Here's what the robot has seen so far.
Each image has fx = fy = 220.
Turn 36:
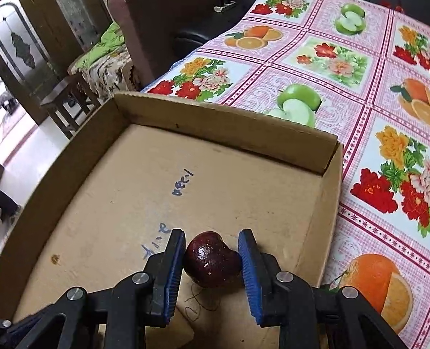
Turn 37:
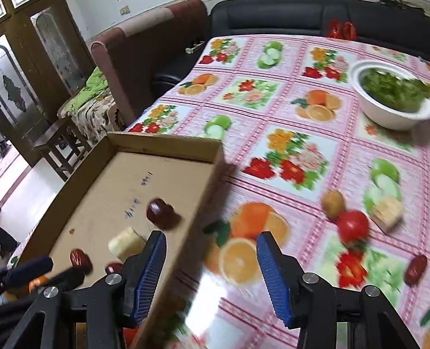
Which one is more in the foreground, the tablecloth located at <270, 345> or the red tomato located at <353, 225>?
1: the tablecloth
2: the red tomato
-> 1
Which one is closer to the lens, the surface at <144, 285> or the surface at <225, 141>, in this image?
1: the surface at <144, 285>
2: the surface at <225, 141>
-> 1
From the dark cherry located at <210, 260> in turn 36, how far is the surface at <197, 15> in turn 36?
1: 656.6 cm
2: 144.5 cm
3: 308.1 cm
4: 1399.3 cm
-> 2
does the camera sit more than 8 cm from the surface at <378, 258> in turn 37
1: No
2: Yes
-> 2
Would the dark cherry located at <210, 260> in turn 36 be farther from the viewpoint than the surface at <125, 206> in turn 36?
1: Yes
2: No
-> 2
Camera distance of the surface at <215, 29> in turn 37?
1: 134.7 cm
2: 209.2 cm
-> 1
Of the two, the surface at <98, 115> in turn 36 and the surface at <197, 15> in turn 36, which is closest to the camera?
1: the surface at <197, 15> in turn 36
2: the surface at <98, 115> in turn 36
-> 2
